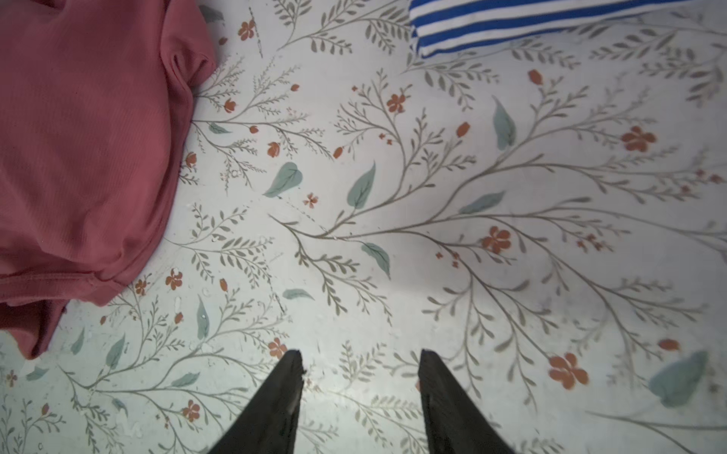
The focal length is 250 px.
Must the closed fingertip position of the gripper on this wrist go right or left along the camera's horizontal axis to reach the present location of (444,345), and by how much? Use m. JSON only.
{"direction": "right", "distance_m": 0.053}

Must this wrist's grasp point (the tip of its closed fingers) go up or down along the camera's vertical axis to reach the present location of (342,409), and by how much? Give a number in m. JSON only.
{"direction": "down", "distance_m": 0.068}

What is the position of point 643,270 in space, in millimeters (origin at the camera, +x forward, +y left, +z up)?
(137, -153, -25)

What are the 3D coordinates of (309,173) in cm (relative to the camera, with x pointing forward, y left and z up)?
(18.8, 3.8, 3.3)

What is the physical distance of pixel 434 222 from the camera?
0.17 meters

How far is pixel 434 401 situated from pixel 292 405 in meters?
0.05

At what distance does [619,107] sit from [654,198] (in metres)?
0.05

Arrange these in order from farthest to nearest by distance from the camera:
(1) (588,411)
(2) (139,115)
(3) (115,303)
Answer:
(3) (115,303) > (2) (139,115) > (1) (588,411)

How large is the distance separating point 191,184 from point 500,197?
0.24 metres

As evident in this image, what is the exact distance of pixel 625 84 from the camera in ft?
0.48

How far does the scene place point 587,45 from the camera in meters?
0.15

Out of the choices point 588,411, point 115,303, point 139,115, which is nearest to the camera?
point 588,411

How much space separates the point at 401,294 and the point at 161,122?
0.717 feet

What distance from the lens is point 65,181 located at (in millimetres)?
183

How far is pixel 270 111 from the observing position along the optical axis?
7.88 inches

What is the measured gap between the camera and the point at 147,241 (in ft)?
0.70

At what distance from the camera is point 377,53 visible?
0.18 meters

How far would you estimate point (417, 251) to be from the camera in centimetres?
16.6

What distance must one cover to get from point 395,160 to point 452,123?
0.04 metres

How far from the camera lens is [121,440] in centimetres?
21.0

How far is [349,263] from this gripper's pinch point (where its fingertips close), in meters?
0.09

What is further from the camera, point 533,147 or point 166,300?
point 166,300

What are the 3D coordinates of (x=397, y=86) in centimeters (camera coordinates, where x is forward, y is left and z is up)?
(17.7, -2.5, 8.8)

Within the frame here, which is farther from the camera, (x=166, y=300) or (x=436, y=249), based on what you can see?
(x=166, y=300)

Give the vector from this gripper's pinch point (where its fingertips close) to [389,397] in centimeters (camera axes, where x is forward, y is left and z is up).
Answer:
(6.9, -1.9, -5.6)

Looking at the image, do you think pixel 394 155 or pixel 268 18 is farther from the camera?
pixel 268 18

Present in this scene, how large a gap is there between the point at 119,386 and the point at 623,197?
15.24 inches
